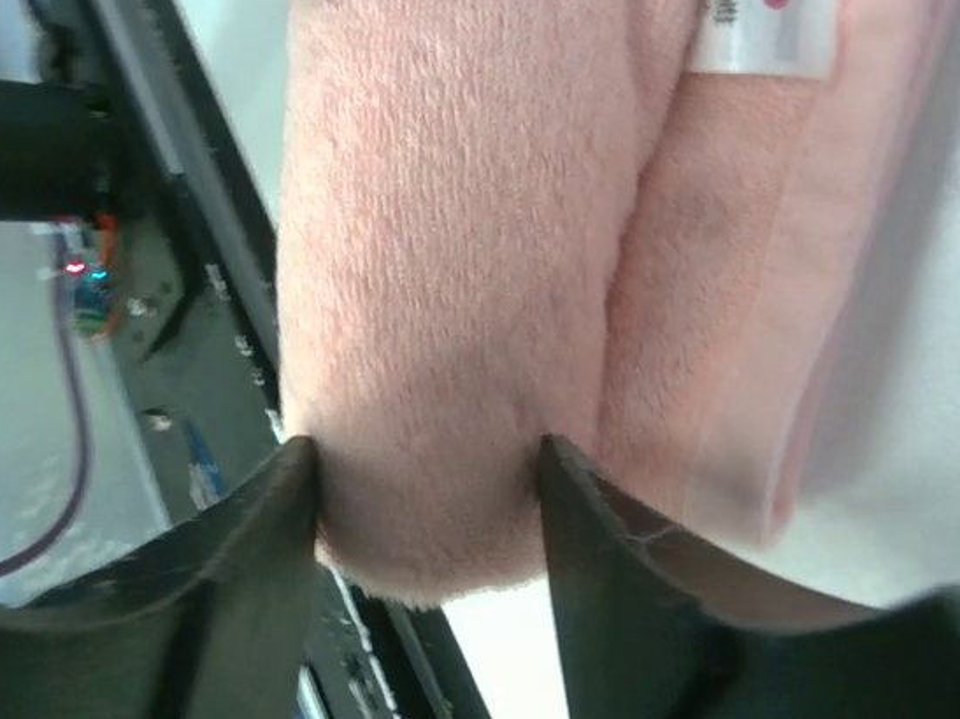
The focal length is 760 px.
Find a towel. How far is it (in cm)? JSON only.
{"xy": [451, 256], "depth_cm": 12.8}
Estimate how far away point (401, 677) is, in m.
0.256
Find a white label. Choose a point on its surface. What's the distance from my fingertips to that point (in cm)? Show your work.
Where the fingertips would meet: at (428, 449), depth ≈ 15.0 cm
White label: at (759, 2), depth ≈ 13.8 cm
Ahead = object depth − fingertip depth = 13.8 − 15.0 = -1.2 cm
Right of the fingertips ≈ 6.0 cm
Down from the fingertips ≈ -8.3 cm
Straight-line distance = √(ahead² + right² + down²) = √((-1.2)² + 6.0² + (-8.3)²) = 10.3 cm
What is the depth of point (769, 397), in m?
0.147
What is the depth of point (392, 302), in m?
0.129
